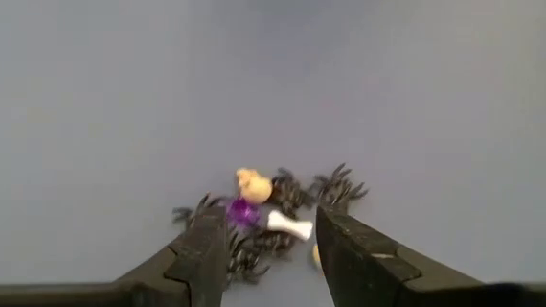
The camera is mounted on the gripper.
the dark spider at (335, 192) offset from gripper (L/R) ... right by 4.4 cm
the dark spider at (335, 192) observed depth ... 18.2 cm
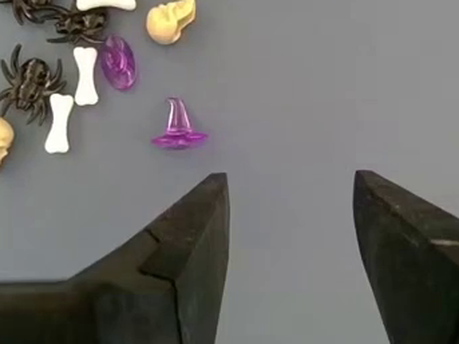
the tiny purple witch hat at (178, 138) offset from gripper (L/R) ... left by 4.0 cm
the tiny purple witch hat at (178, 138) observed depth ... 18.7 cm
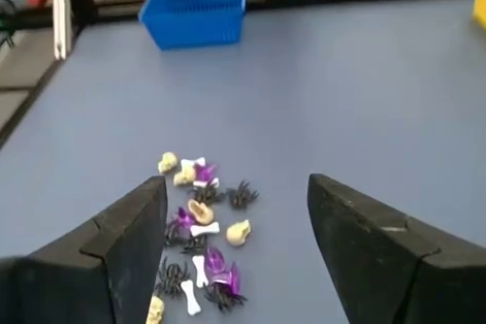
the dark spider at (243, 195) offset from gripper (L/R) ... right by 2.4 cm
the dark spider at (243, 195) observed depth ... 30.8 cm
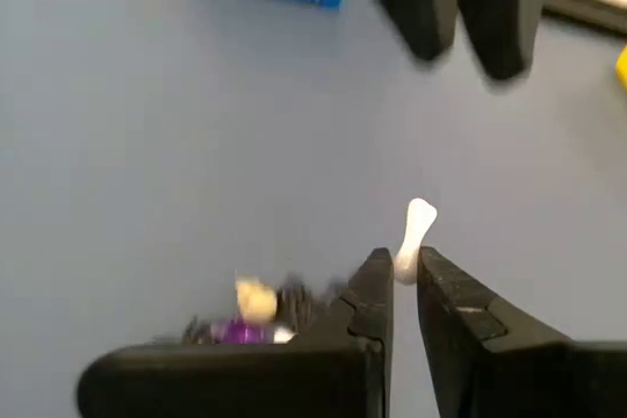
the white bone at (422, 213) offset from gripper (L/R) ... right by 0.6 cm
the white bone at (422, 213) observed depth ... 11.3 cm
